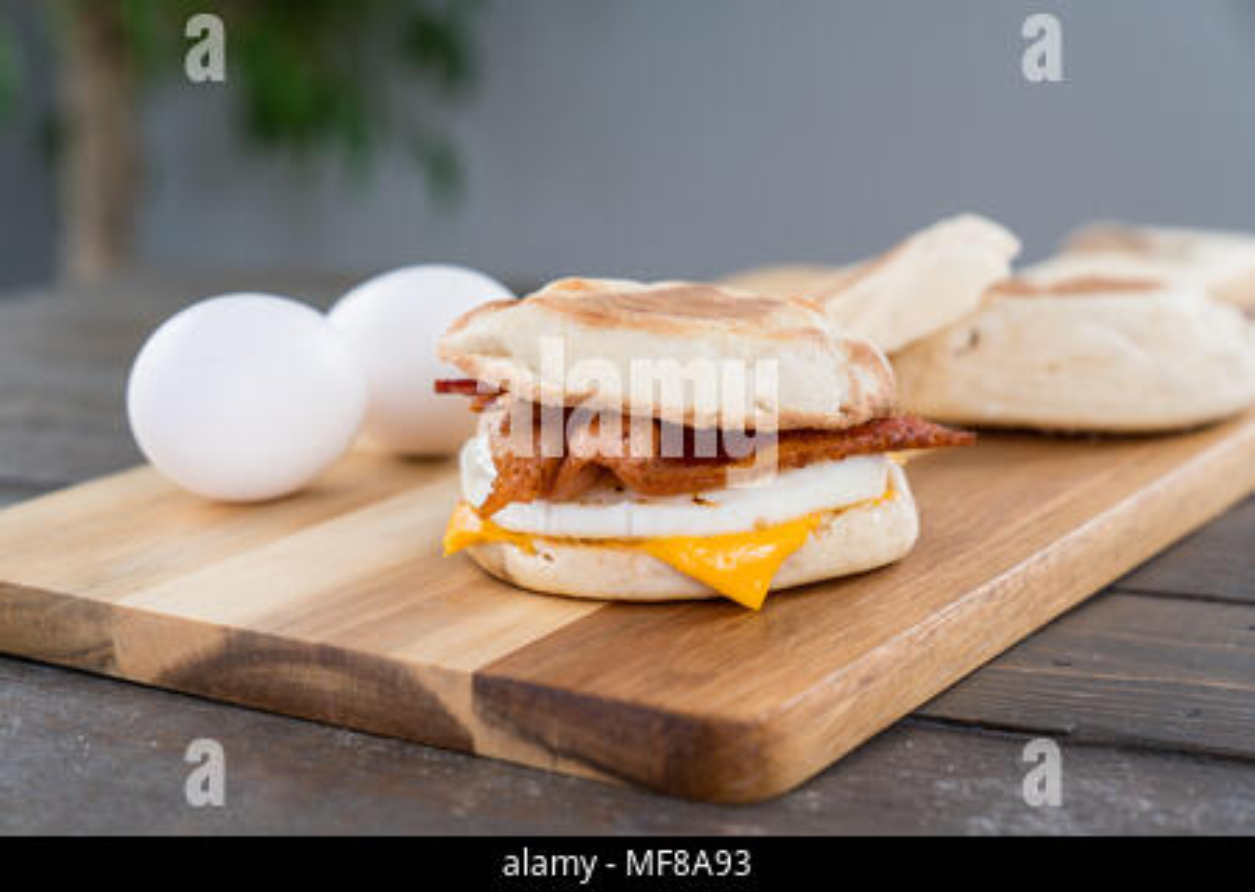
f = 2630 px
The span of the breakfast sandwich at [679, 441] along its longest direction is 10.9 cm.
Seen from the camera, the breakfast sandwich at [679, 441] lies at a depth of 53.6 cm.
A grasp on the white egg at [246, 397] requires a jaw opening of about 4.7 cm.
The maximum extent of the egg white is roughly 8.5 cm.
In the real world, the longest dimension of the toasted english muffin at [676, 358] is about 9.0 cm.
The estimated length of the melted cheddar cheese is 8.9 cm.
